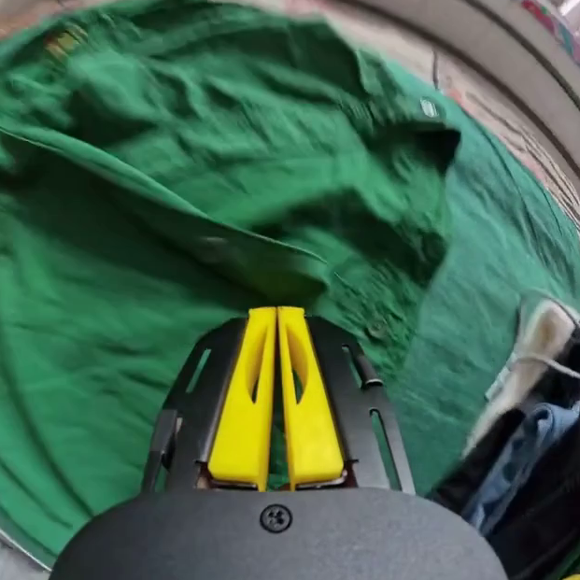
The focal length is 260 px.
- viewer distance to the spot at pixel [359, 325]: 23.6cm.
- farthest of the spot at pixel [476, 145] and the spot at pixel [315, 205]: The spot at pixel [476, 145].
- depth of the spot at pixel [310, 94]: 29.4cm.
- depth of the spot at pixel [421, 385]: 24.4cm.
